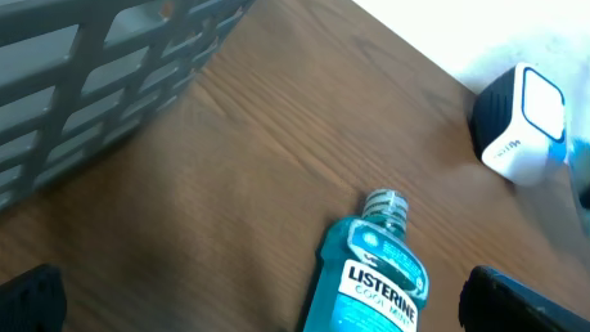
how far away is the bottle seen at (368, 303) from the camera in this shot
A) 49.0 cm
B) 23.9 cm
B)
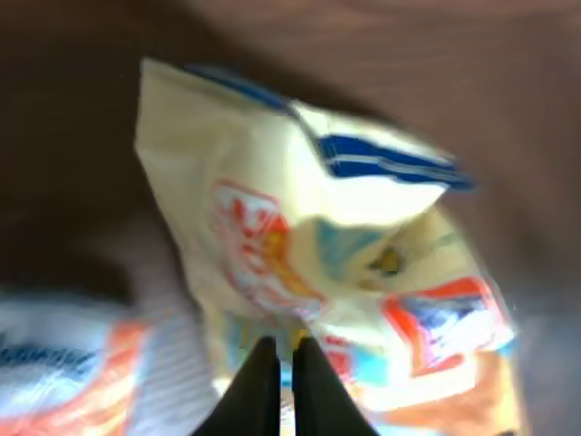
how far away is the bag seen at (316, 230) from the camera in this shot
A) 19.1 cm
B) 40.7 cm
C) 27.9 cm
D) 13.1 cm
D)
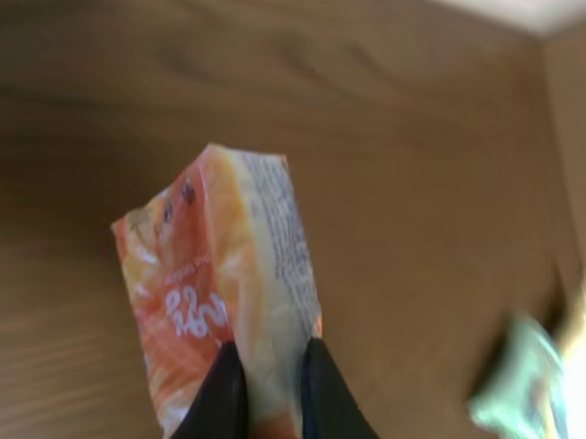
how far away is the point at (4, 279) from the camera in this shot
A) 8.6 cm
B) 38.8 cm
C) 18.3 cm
C)
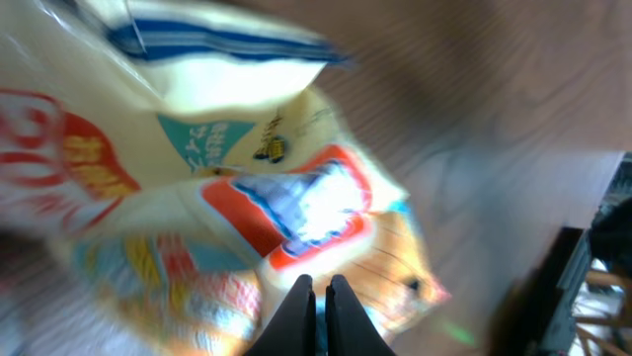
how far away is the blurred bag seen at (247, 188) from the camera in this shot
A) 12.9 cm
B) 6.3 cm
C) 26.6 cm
A)
